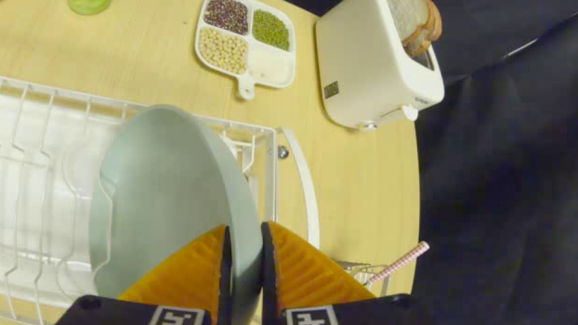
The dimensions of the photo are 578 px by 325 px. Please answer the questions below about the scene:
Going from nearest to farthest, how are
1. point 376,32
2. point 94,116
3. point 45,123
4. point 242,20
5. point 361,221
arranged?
point 45,123 < point 94,116 < point 376,32 < point 242,20 < point 361,221

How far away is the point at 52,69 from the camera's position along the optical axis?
0.832ft

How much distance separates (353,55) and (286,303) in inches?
15.29

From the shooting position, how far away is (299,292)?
0.320 ft

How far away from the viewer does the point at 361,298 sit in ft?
0.301

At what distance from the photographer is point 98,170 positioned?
27.5cm

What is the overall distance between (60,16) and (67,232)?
1.038ft

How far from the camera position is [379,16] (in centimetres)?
35.4

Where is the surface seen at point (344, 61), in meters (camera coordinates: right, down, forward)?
(0.084, -0.164, 0.409)

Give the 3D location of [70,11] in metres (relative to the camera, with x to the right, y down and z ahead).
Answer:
(-0.290, -0.220, 0.269)

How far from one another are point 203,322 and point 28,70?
1.188 ft

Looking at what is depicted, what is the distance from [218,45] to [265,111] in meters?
0.127

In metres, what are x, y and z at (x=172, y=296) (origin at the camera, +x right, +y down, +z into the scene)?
(-0.037, 0.056, 0.088)

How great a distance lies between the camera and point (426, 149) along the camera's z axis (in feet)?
3.066

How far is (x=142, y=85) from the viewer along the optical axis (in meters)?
0.322

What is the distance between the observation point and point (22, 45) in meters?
0.227

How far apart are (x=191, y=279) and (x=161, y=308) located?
2.8cm

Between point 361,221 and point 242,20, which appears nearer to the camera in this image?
point 242,20

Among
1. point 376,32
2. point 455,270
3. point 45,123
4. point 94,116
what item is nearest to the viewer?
point 45,123

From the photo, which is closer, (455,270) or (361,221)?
(361,221)

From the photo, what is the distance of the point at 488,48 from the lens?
66.6cm

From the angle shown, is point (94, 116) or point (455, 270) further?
point (455, 270)

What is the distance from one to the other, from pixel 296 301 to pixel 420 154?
38.32 inches
